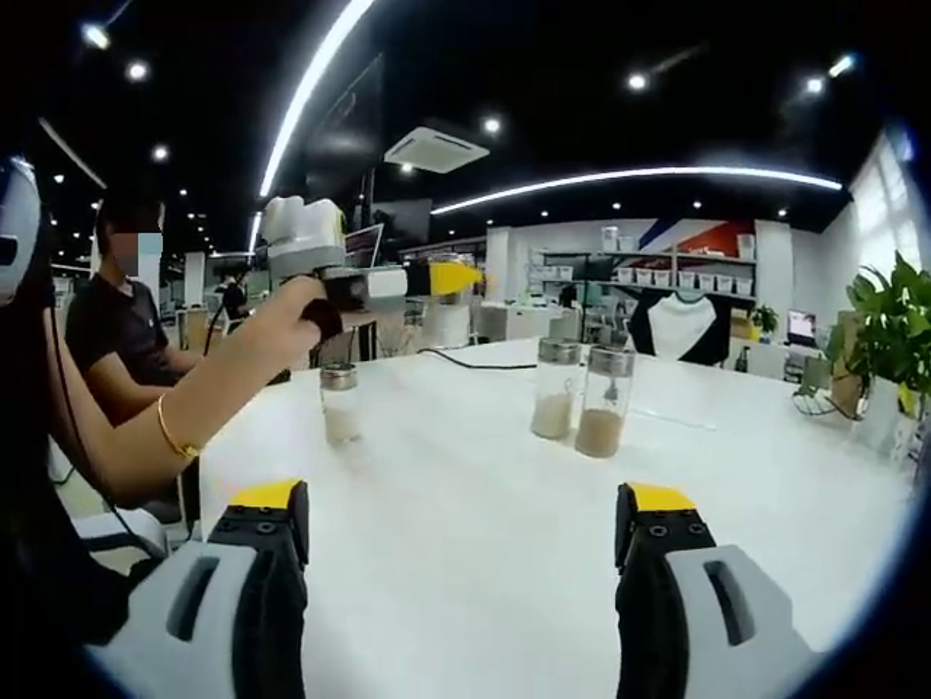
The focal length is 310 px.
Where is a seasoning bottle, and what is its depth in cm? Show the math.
Pixel: (557, 356)
Endpoints: (537, 387), (574, 390)
Apparent span = √((574 − 537)² + (390 − 387)²) = 37 px
Physical span ≈ 4.5 cm
Depth = focal length × physical span / apparent span = 310 × 4.5 / 37 = 37.7 cm
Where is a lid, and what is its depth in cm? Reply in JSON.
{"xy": [338, 377], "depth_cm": 32.4}
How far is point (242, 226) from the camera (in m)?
4.737
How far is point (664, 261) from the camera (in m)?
4.060
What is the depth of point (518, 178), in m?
4.189
